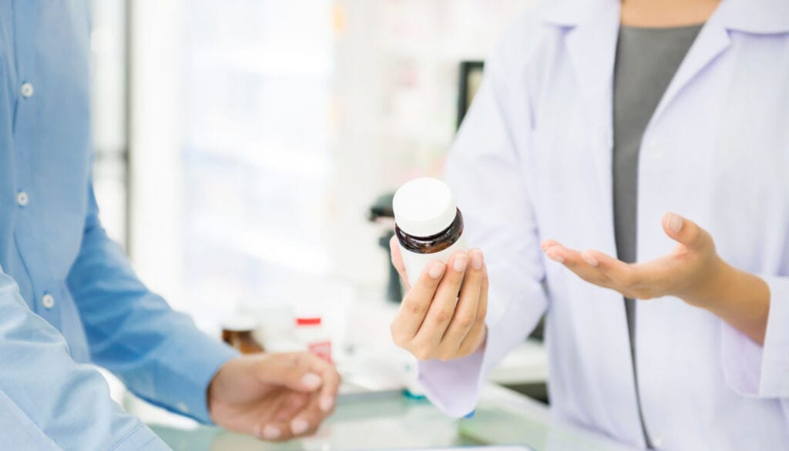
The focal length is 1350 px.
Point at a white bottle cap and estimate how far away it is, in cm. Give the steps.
Position in the image: (424, 206)
Edges: (394, 211), (454, 203)
Apparent span = sqrt((454 - 394)**2 + (211 - 203)**2) = 61 px
Physical span ~ 4.8 cm
Depth = focal length * physical span / apparent span = 1350 * 4.8 / 61 = 106.2 cm
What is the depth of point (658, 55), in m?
1.38
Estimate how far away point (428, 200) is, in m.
1.07
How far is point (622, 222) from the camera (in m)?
1.37
